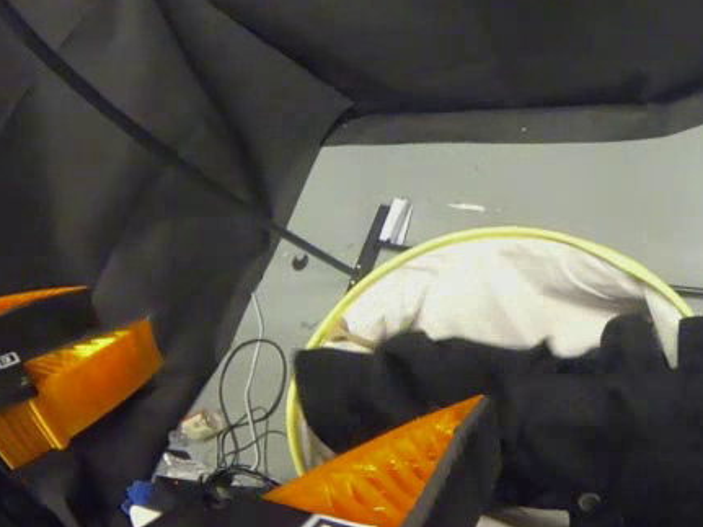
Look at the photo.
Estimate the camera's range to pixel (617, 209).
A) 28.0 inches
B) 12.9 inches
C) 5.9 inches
A)

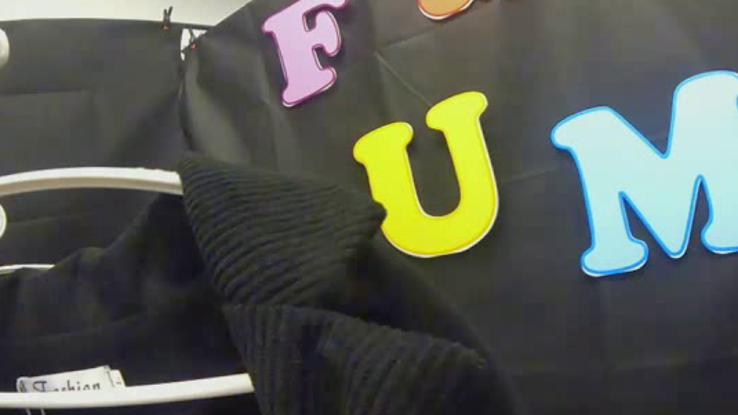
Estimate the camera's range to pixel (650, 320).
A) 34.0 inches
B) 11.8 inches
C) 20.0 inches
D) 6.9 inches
C)

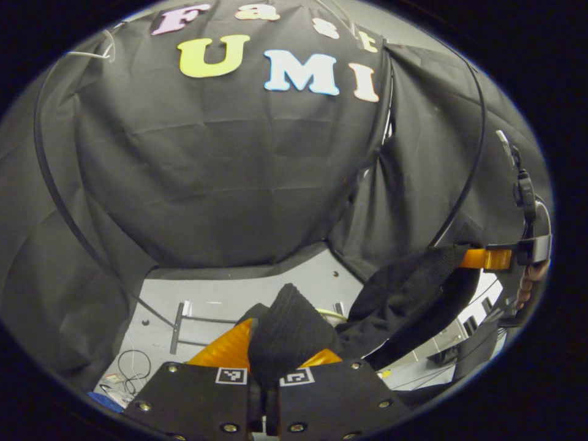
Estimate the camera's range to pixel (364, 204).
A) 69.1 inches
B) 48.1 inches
B)

